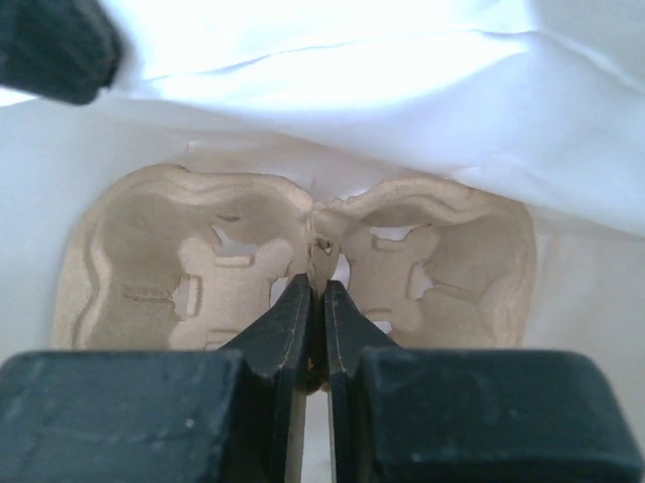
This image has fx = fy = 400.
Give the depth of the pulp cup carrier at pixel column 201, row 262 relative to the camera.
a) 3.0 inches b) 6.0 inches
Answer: b)
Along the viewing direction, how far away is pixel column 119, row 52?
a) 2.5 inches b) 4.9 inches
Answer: a)
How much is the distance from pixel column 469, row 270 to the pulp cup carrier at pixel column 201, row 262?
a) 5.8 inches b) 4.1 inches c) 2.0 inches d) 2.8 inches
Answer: b)
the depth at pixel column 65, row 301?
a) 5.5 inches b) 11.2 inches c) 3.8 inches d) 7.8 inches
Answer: a)
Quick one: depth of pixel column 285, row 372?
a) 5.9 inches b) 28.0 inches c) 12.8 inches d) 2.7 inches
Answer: d)
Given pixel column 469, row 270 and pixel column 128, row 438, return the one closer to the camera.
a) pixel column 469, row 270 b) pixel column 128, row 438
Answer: b)
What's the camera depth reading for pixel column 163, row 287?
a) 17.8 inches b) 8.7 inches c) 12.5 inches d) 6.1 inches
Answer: d)
